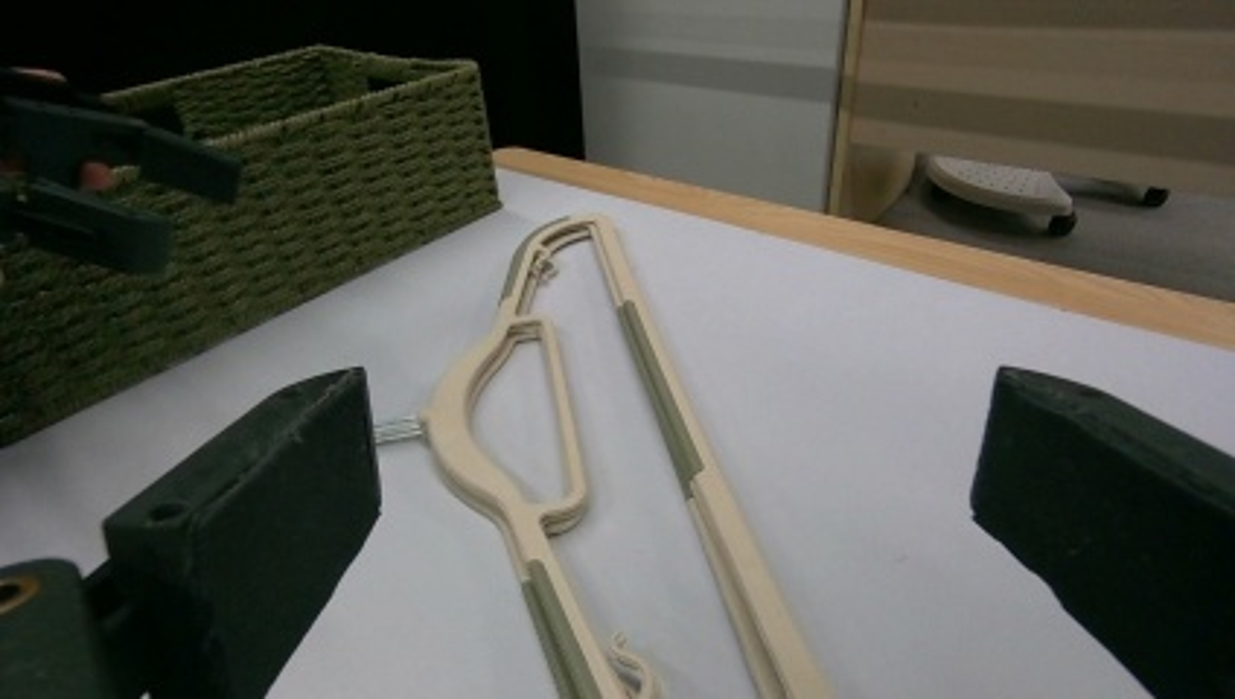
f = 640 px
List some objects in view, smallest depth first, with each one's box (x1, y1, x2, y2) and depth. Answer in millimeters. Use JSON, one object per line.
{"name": "beige plastic clothes hanger", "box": [376, 216, 830, 699], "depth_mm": 214}
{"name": "green woven basket", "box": [0, 47, 501, 446], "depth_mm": 446}
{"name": "office chair", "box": [926, 154, 1168, 236], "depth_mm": 1621}

